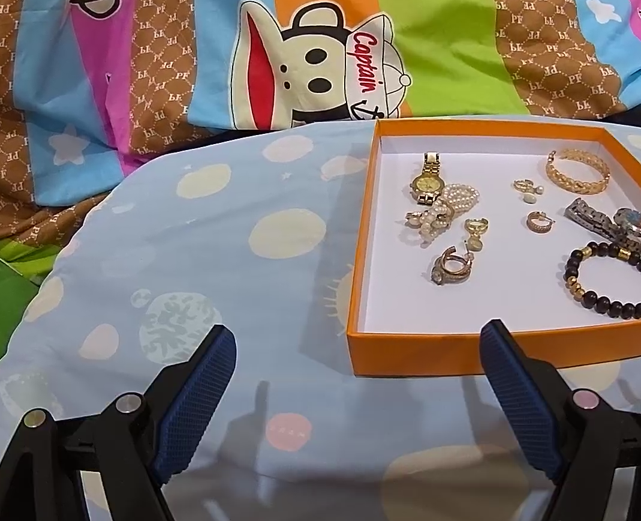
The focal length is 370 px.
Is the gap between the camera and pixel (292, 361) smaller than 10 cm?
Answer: No
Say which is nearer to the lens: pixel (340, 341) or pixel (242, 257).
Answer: In the depth comparison of pixel (340, 341) and pixel (242, 257), the closer one is pixel (340, 341).
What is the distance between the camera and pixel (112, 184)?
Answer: The distance between the lens and pixel (112, 184) is 45.5 cm.
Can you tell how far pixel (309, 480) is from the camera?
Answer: Pixel (309, 480) sits 12.7 cm from the camera.
